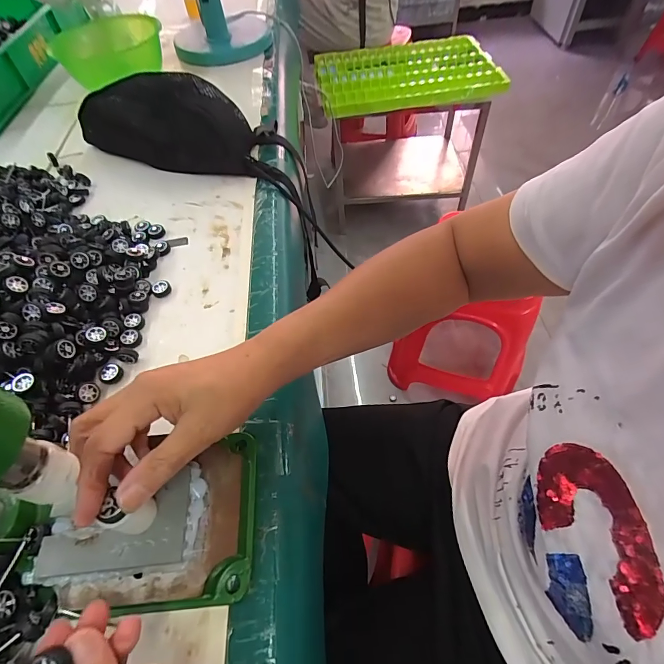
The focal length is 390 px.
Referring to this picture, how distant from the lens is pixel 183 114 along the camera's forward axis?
0.503 metres

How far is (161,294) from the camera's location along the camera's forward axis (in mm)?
423

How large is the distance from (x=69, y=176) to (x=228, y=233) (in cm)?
28.6

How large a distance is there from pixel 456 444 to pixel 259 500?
0.860 feet

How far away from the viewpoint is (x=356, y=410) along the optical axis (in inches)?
23.83

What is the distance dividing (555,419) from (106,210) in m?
0.562

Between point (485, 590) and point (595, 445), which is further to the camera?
point (485, 590)

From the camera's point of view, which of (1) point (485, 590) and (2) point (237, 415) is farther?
(1) point (485, 590)

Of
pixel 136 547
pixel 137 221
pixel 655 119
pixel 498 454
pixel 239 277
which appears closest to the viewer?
pixel 655 119

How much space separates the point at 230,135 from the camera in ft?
1.771

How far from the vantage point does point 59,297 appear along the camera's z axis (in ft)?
1.230

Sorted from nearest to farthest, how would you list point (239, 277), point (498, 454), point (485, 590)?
1. point (485, 590)
2. point (498, 454)
3. point (239, 277)

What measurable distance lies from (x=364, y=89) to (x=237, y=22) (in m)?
0.591

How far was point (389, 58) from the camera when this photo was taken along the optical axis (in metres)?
1.406

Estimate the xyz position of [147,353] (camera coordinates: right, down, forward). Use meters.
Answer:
(-0.183, 0.022, 0.385)

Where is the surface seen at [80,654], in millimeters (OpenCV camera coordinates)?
(-118, 151, 181)

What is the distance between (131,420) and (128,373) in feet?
0.512

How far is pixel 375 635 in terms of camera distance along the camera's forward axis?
1.548 feet

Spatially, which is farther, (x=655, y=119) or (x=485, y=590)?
(x=485, y=590)

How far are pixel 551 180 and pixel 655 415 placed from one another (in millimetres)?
161

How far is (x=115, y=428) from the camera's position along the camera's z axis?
0.232m

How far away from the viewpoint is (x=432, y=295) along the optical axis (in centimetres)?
33.1

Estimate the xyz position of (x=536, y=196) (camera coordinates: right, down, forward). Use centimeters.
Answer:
(14.2, -9.4, 26.8)
